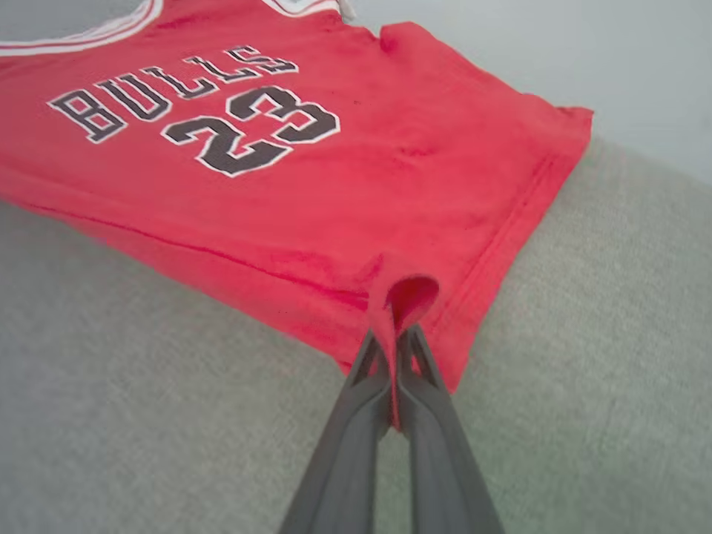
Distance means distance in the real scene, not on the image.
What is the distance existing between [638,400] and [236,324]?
0.192 meters

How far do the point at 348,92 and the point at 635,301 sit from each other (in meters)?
0.223

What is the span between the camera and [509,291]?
0.598ft

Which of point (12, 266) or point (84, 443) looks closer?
point (84, 443)

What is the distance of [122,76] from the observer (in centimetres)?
27.5

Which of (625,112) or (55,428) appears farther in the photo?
(625,112)

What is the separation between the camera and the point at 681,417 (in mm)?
143

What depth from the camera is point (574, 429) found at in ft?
0.472

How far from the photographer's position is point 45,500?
152 millimetres

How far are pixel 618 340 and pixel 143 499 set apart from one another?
224 millimetres

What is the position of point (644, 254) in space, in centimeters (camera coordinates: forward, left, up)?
(19.6, -16.7, 0.8)

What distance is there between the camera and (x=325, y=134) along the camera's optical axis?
236 millimetres

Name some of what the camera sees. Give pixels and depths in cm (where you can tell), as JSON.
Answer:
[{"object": "red hem", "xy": [399, 297]}, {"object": "garment", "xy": [273, 163], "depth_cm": 21.7}]

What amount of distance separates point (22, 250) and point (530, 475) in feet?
0.953

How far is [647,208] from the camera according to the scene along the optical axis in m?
0.221

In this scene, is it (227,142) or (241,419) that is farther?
(227,142)

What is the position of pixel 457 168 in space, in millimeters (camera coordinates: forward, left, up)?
(219, -61, 59)

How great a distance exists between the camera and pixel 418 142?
0.755 feet
